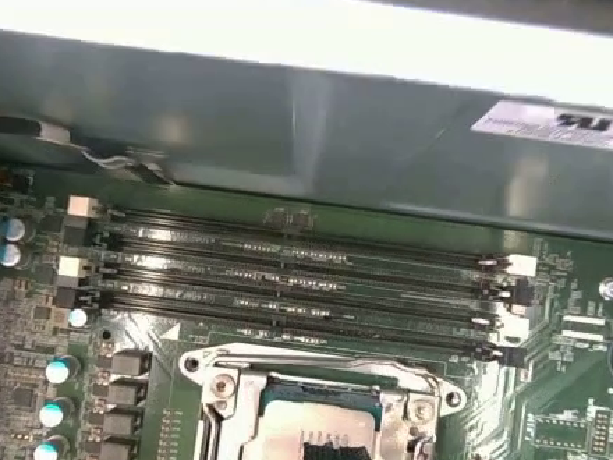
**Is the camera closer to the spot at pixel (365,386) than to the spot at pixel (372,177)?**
no

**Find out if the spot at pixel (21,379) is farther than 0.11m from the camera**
yes

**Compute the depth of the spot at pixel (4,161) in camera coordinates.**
approximately 0.194m

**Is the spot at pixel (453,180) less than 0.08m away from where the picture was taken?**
no

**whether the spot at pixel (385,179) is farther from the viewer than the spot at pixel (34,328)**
no

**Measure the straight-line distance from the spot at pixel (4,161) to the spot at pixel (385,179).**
approximately 0.136m

